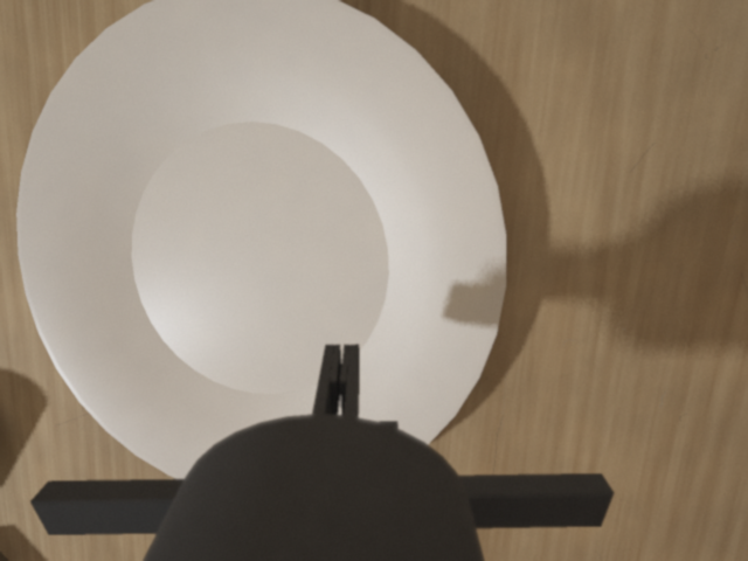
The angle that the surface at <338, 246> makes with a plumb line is 90°.
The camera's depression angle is 78°.
